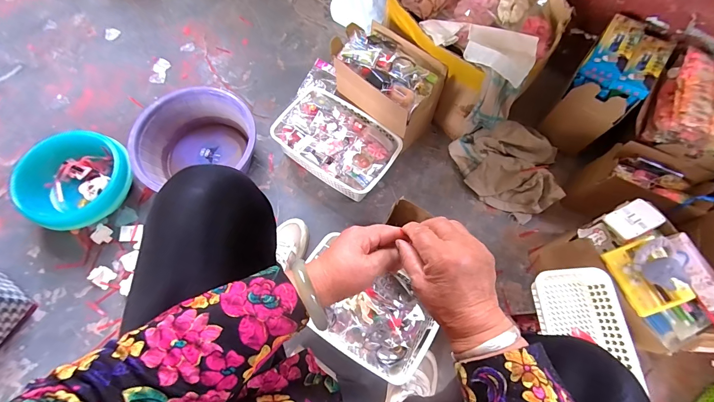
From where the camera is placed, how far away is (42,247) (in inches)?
31.32

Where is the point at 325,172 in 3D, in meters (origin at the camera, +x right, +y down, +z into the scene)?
(-0.075, -0.068, 0.783)

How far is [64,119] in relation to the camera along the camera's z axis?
2.907 ft

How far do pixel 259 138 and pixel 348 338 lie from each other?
1.868 ft

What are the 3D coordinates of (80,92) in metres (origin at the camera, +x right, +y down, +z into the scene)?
(-0.813, -0.319, 0.949)

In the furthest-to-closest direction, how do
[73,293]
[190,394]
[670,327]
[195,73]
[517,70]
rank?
[195,73] → [73,293] → [517,70] → [670,327] → [190,394]

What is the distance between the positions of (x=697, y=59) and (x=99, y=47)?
1.590m

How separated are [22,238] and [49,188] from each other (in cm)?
14.4

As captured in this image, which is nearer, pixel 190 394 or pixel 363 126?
pixel 190 394

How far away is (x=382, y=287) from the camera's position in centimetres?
69.7

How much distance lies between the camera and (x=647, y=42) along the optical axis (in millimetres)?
763

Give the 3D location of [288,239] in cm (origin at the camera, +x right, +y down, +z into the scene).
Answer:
(-15.9, 9.0, 74.6)

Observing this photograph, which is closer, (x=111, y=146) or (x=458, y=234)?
(x=458, y=234)

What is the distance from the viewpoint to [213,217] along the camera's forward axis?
1.170 ft

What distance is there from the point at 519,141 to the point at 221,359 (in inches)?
32.21

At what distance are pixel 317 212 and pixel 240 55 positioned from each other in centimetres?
57.0

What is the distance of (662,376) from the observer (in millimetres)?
730

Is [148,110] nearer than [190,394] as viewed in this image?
No

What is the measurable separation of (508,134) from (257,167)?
0.666 meters

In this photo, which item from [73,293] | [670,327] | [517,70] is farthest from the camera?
[73,293]

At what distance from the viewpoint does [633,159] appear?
740 millimetres

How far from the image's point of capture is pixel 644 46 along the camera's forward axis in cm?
75.8

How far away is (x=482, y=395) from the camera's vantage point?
273mm
